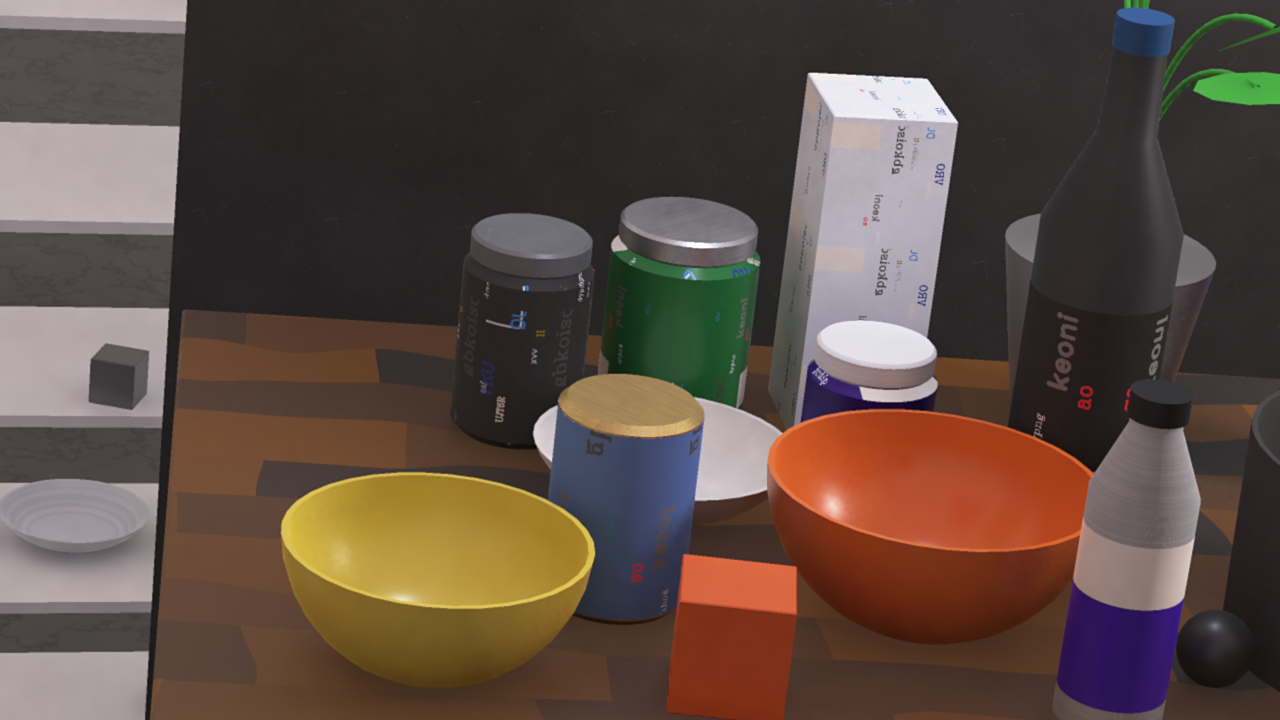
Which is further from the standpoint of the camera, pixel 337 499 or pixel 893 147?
pixel 893 147

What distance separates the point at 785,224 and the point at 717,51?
12.9cm

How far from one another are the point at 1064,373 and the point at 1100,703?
0.214 meters

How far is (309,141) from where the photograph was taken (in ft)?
7.709

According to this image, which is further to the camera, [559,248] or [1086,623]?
[559,248]

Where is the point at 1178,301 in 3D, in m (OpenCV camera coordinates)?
(0.307, -0.033, 2.073)

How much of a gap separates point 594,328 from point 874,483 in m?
0.507

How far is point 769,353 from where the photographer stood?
220.4 cm

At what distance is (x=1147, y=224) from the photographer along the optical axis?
6.198ft

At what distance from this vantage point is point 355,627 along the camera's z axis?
5.613 feet

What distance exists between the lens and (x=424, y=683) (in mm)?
1738

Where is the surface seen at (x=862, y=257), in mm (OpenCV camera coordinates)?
(125, -58, 2042)

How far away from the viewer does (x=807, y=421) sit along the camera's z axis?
75.37 inches

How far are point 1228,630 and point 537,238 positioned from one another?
1.462ft

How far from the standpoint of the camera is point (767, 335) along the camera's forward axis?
243.0 centimetres

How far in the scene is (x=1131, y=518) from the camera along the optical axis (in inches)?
68.40

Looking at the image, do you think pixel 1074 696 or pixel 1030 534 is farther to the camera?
pixel 1030 534

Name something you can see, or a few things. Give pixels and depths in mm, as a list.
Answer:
- bottle [1131, 565]: 1745 mm
- bowl [435, 564]: 1832 mm
